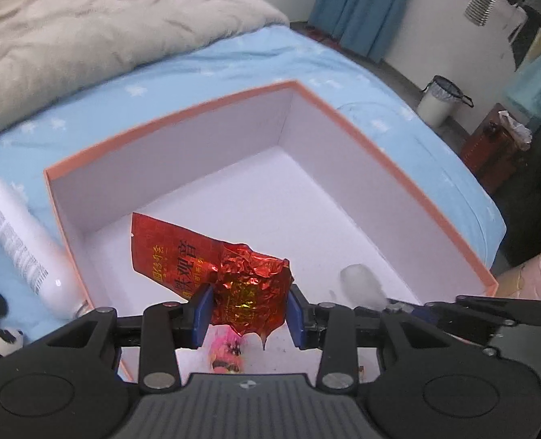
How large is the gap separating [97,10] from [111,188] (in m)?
0.515

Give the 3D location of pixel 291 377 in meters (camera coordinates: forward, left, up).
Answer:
(0.062, -0.005, -0.035)

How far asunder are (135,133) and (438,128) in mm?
1956

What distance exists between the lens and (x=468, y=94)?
154.0 centimetres

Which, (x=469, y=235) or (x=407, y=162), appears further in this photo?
(x=407, y=162)

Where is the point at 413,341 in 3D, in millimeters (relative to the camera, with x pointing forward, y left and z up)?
(84, -46, -39)

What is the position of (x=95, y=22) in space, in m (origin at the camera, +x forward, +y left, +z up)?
(0.378, 0.298, 0.346)

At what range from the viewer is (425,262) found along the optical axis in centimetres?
30.7

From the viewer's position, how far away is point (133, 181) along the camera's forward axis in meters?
0.291

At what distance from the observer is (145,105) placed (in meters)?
0.416

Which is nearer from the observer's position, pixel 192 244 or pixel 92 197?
pixel 192 244

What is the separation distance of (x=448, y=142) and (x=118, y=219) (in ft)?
6.261

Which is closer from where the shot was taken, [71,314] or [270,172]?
[71,314]

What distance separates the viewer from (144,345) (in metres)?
0.072

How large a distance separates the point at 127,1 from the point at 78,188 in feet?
1.898

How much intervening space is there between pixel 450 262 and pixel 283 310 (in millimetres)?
227

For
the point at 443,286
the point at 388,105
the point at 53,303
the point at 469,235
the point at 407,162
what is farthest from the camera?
the point at 388,105

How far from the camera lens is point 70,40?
1.124 feet

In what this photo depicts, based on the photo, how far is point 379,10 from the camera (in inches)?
60.55

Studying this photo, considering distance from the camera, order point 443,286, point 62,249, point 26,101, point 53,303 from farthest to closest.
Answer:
point 26,101, point 443,286, point 62,249, point 53,303

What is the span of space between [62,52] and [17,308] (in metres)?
0.378

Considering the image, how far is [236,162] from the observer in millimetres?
392

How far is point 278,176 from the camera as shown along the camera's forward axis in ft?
1.305
